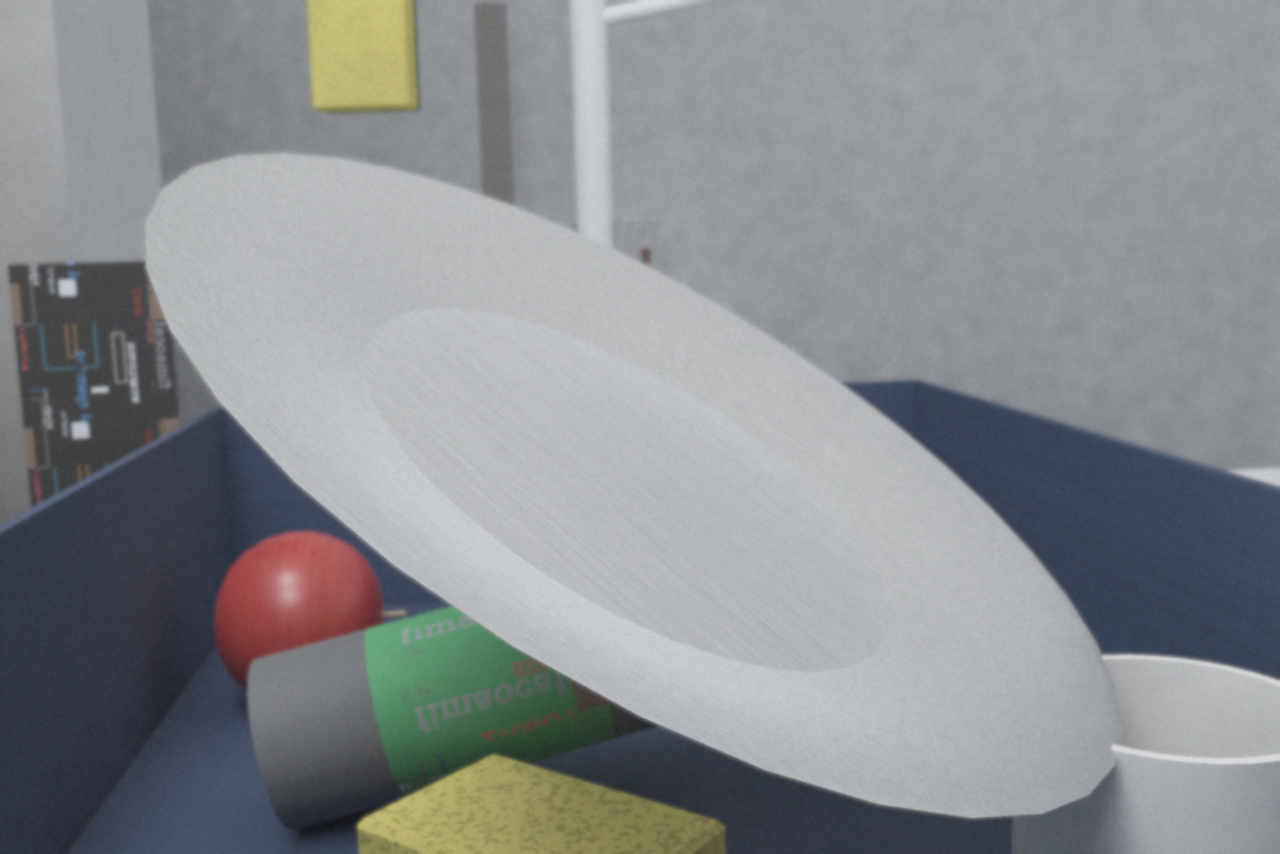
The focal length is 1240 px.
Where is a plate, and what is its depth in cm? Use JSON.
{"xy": [633, 485], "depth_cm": 31.6}
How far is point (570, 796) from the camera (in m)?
0.378
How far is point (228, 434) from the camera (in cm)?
68.1
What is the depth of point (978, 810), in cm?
22.6
